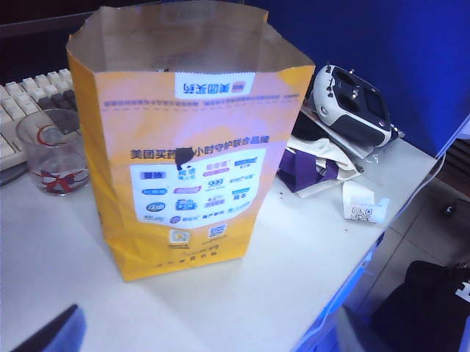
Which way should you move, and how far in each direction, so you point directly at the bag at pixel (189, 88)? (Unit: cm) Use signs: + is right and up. -2.5, 2.6
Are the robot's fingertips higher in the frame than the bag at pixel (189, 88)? no
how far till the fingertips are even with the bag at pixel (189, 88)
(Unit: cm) 14.8
